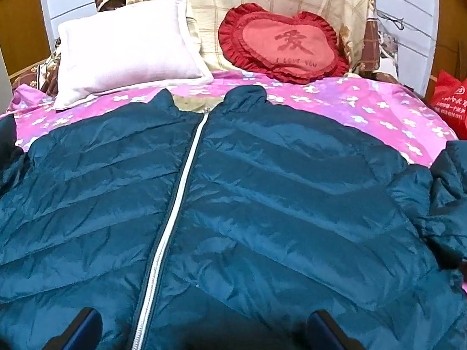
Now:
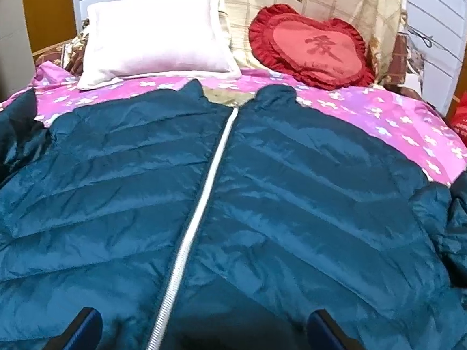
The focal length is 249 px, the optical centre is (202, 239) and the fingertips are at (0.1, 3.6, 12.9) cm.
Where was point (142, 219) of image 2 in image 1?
[116, 236]
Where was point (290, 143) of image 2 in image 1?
[260, 143]
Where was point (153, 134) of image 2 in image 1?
[125, 149]
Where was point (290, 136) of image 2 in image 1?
[260, 136]
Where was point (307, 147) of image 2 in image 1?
[278, 145]
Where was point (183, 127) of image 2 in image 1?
[152, 139]
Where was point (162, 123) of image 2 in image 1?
[133, 137]
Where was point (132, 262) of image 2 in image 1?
[108, 279]
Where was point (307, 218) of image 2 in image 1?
[278, 217]
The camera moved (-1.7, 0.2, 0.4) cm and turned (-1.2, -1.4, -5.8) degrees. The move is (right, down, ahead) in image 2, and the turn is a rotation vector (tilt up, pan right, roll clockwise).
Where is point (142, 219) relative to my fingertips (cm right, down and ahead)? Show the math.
In image 1: (116, 236)
Lens distortion: too large to triangulate
Depth by eye ≈ 18.8 cm
Right of the camera = (x − centre x) × depth / focal length = (142 − 202) × 18.8 / 249 = -4.5 cm
Down from the camera = (y − centre y) × depth / focal length = (219 − 239) × 18.8 / 249 = -1.5 cm
Offset = (right, down, depth) − fingertips = (-4.5, -1.5, 18.8) − (0.1, 3.6, 12.9) = (-4.6, -5.1, 5.9) cm
Between the fingers? no
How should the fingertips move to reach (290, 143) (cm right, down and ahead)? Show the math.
In image 1: (260, 143)
Lens distortion: too large to triangulate
Depth by eye ≈ 25.5 cm
Right of the camera ≈ 10.0 cm
Down from the camera ≈ -10.8 cm
Offset = (right, down, depth) − fingertips = (10.0, -10.8, 25.5) − (0.1, 3.6, 12.9) = (9.9, -14.4, 12.6) cm
Between the fingers? no
